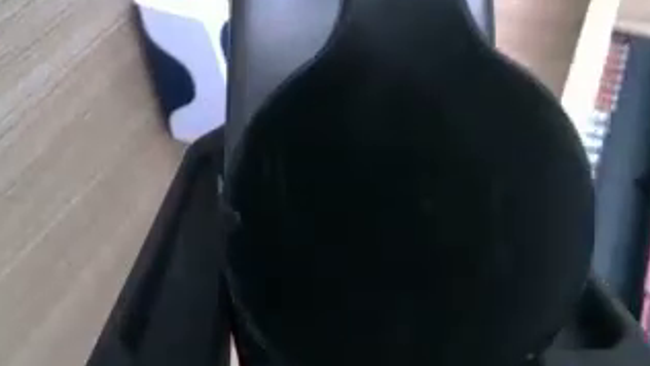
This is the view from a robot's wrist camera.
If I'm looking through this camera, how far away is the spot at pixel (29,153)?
about 32.6cm

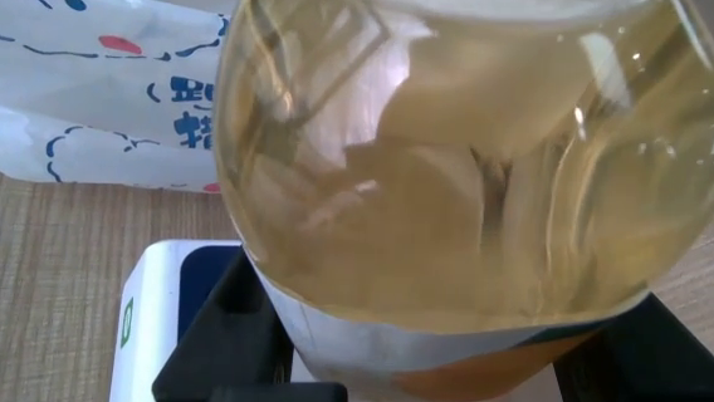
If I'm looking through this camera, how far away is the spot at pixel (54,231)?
about 17.8cm

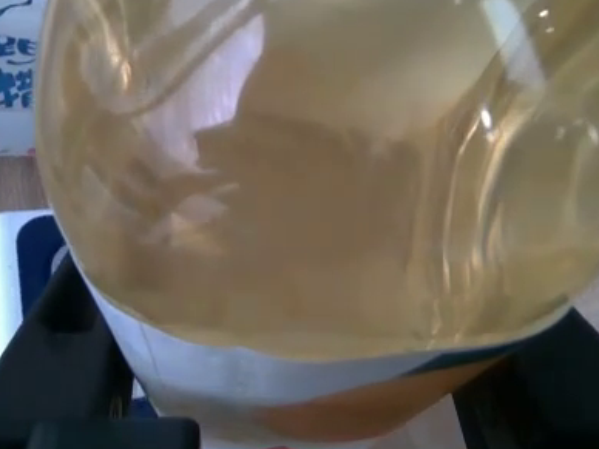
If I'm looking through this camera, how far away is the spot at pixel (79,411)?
about 6.6cm

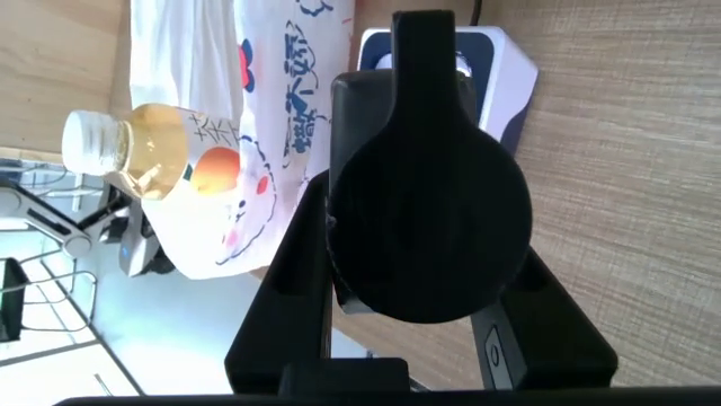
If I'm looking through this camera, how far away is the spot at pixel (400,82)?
about 6.4cm

